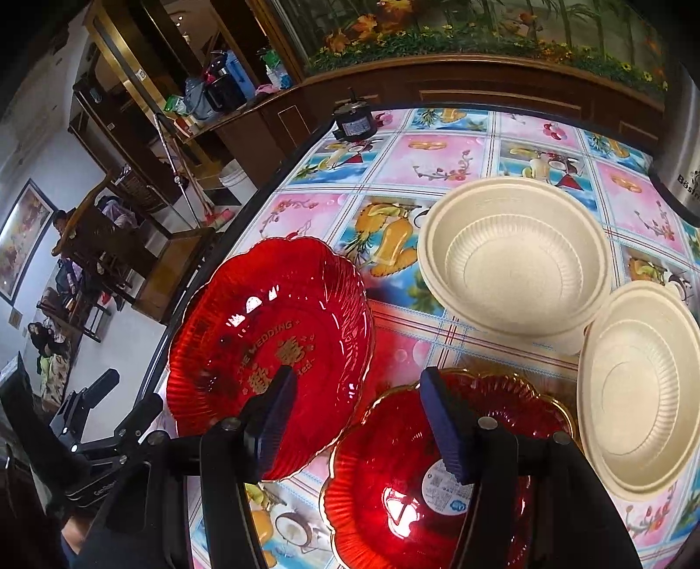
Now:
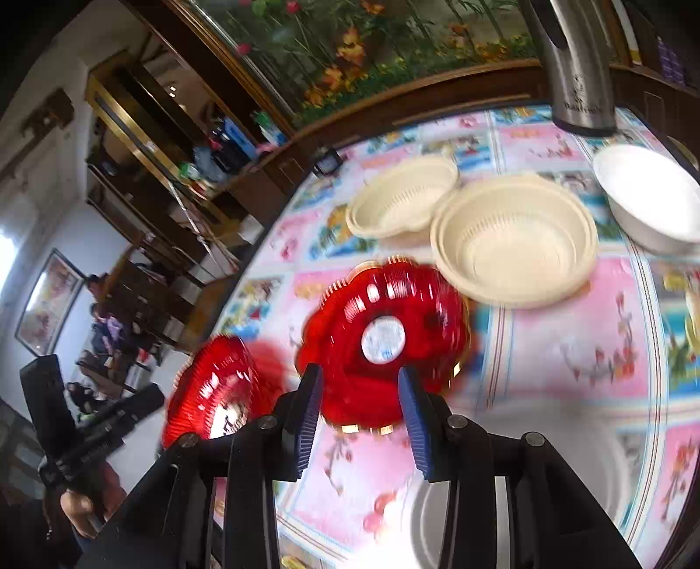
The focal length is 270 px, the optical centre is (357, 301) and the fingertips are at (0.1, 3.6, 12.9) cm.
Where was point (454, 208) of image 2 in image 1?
[609, 311]
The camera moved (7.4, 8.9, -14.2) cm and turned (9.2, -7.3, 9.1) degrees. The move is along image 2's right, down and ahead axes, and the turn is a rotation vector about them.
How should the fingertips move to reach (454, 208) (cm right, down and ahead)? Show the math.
Same point in image 1: (609, 311)
Lens distortion: too large to triangulate
Depth ≈ 23.3 cm
Right of the camera ≈ 9.2 cm
Down from the camera ≈ -8.7 cm
From the fingertips = (right, down, depth) - fingertips = (9.2, -8.7, 23.3) - (0.1, 3.6, 12.9) = (9.1, -12.3, 10.4) cm
Would closing now pinch that exact spot? no
